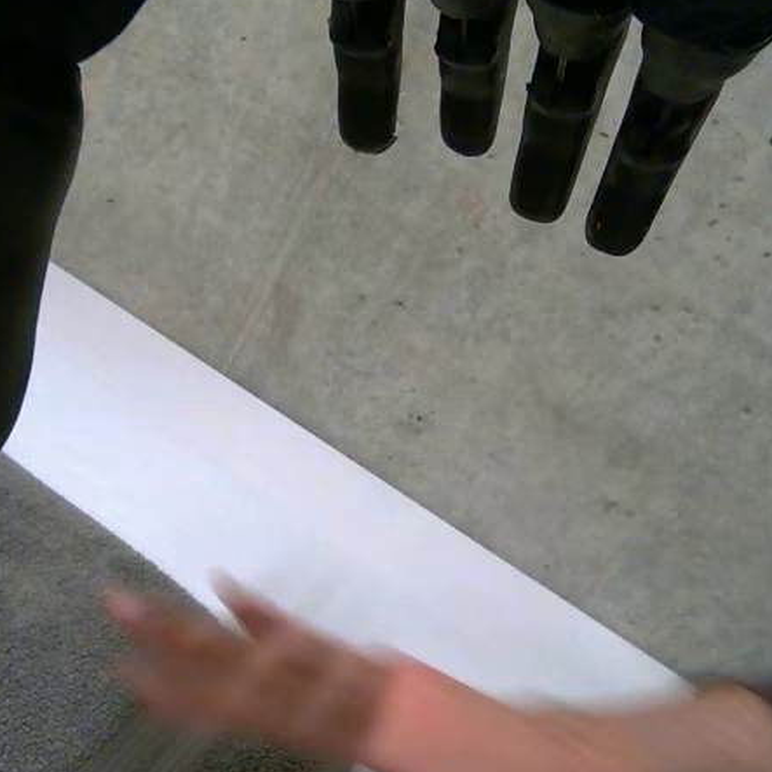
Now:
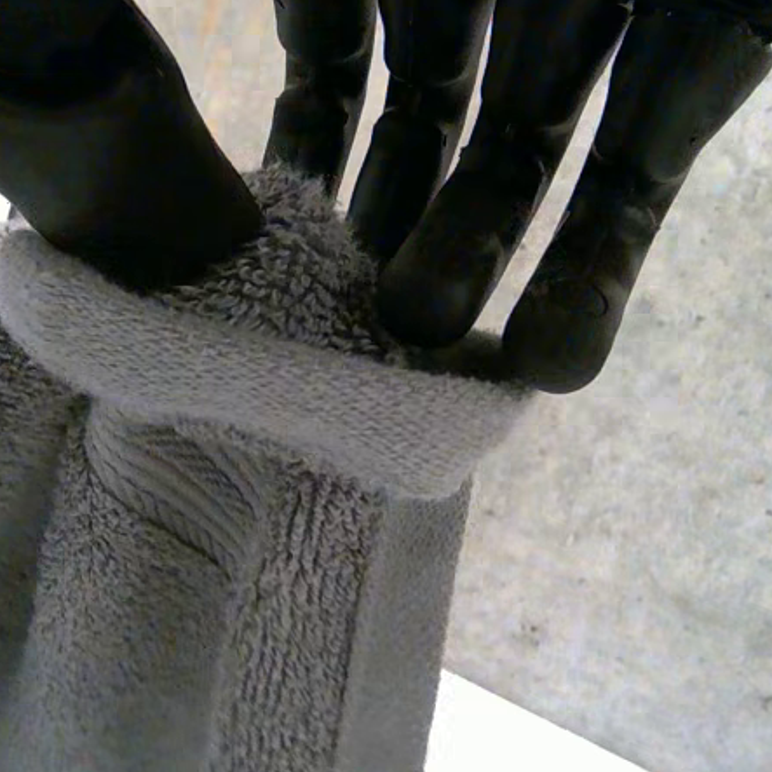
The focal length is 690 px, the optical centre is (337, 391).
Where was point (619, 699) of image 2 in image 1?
[483, 490]
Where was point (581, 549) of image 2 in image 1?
[478, 350]
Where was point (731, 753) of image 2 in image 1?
[567, 546]
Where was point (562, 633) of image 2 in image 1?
[444, 425]
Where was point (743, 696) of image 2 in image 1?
[590, 499]
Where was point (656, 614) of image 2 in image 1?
[532, 419]
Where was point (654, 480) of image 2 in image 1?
[560, 292]
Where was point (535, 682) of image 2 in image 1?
[411, 466]
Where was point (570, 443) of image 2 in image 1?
[489, 244]
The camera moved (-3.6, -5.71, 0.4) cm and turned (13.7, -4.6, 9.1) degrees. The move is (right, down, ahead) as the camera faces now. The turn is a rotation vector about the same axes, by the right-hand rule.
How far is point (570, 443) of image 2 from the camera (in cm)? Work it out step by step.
Match in image 1: (489, 244)
Lens distortion: small
Corrected for the turn = (489, 244) rotated by (-13.7, 4.6, -9.1) degrees = (531, 383)
Parallax in y = 383 - 443 = -60 px
Pixels from centre = 383 - 391 = -8 px
Depth = (focal length * move down - pixels from centre * move ahead) / parallax = (690 * (-5.71) - (-8) * 0.4) / (-60) = (-3939.9 - (-3.2)) / (-60) = -3936.7 / (-60) = 65.6 cm
